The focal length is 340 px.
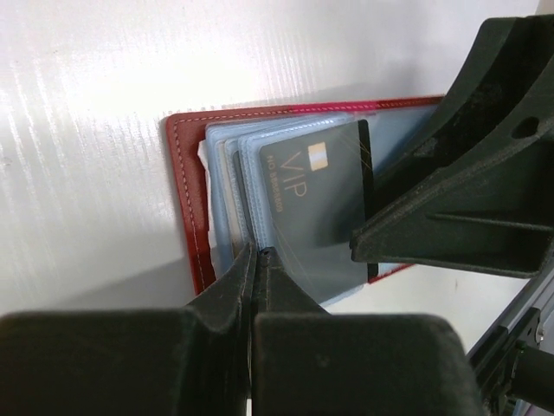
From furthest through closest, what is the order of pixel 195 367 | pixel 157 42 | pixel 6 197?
pixel 157 42 > pixel 6 197 > pixel 195 367

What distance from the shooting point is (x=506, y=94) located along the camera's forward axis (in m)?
0.156

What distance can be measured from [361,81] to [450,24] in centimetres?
12.0

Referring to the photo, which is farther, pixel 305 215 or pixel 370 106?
pixel 370 106

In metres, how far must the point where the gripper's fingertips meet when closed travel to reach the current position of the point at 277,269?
0.039

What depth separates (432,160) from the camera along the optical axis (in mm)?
164

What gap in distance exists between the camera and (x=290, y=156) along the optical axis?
138 mm

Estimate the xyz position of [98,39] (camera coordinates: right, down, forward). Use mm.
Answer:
(-61, -59, 114)

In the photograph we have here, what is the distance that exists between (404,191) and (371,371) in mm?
151

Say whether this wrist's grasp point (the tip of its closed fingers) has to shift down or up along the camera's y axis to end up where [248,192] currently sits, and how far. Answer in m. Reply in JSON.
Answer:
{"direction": "up", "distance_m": 0.026}

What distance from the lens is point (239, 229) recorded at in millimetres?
142

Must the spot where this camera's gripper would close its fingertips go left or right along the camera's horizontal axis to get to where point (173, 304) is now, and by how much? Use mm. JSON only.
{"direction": "left", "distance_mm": 37}

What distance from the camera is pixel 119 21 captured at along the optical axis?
117 mm

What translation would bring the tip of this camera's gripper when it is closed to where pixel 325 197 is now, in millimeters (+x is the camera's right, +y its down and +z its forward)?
(27, -25, 2)

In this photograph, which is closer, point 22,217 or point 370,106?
point 22,217

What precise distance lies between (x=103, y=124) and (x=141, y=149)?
0.015 metres

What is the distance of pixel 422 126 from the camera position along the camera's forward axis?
166 millimetres

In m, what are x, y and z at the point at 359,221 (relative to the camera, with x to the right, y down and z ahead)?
(0.039, 0.004, 0.163)

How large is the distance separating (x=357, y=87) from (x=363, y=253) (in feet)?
0.340

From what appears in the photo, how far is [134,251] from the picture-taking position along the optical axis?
128 millimetres

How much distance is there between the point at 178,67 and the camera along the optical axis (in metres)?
0.132

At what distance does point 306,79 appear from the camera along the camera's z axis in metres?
0.172

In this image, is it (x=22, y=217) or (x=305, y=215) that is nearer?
(x=22, y=217)

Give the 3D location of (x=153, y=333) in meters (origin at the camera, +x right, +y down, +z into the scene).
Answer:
(-0.012, 0.012, 0.033)

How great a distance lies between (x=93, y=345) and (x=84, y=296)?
103 millimetres

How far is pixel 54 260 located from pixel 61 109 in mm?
50

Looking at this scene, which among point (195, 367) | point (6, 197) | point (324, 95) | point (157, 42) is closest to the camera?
point (195, 367)
